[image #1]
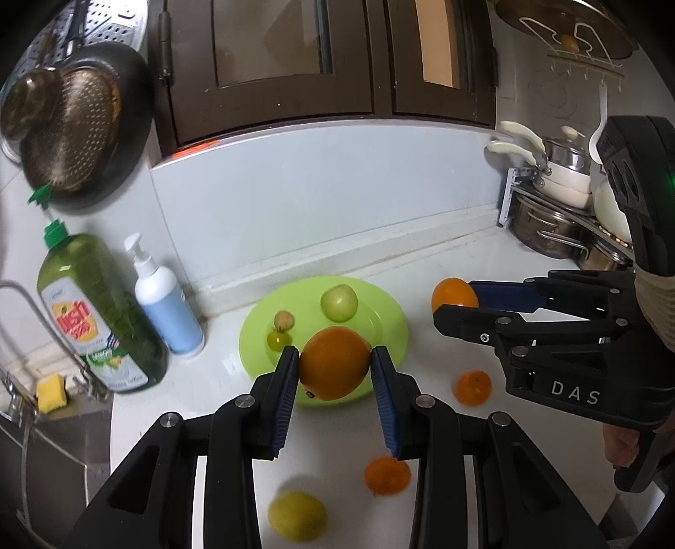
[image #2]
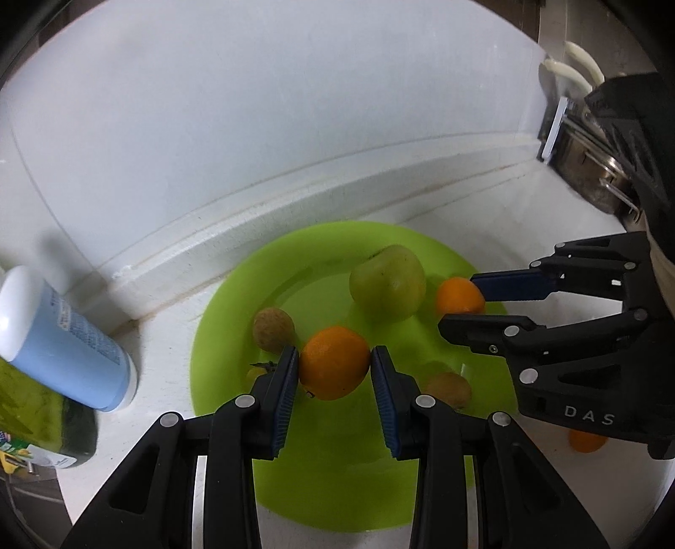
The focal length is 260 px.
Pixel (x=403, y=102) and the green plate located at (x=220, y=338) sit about 0.247m from each other.
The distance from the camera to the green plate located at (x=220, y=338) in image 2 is 0.157m.
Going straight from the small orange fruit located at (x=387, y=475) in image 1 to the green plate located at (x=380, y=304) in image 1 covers 0.233m.
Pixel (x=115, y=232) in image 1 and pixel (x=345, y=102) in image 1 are 0.410m apart.
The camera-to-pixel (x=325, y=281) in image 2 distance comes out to 0.196m.
